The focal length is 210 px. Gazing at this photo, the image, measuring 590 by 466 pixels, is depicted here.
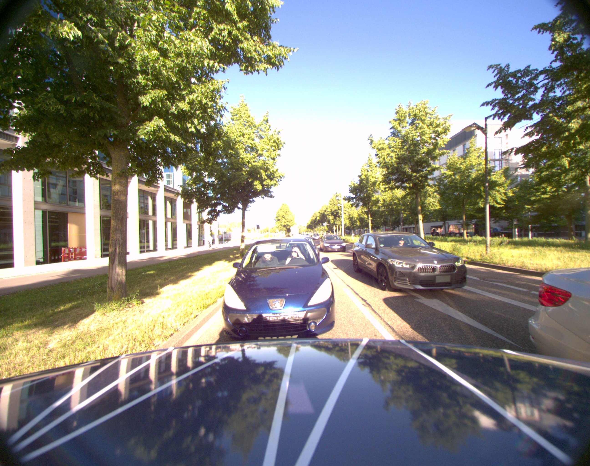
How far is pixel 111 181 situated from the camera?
4230 millimetres

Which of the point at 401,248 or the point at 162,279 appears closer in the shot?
the point at 401,248

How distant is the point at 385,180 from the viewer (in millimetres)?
15449

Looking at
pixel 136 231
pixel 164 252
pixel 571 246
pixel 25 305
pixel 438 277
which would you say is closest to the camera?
pixel 438 277

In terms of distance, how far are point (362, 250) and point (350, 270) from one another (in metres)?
2.04

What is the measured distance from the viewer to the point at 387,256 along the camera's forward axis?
543 centimetres

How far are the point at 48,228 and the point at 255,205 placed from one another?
1360cm

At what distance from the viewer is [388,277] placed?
4861 mm

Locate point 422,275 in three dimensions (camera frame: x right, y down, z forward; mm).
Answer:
(2807, 887, 4590)

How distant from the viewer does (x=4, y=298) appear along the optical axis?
6085mm

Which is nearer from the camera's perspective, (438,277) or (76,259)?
(438,277)

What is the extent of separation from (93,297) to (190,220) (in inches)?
1120

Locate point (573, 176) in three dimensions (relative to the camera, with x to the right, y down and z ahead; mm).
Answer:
(19710, -4184, 14754)

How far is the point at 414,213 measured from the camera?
3388cm

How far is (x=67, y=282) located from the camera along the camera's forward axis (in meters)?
8.10

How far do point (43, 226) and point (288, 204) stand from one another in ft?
142

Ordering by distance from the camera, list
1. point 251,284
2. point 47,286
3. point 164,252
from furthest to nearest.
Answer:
point 164,252 > point 47,286 > point 251,284

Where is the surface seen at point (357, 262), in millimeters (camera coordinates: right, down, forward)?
(2221, 993, 7481)

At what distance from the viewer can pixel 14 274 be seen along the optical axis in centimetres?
947

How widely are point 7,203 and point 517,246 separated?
111 ft

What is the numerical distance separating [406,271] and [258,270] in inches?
130

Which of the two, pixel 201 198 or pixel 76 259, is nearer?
pixel 201 198

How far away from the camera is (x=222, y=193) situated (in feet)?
42.7
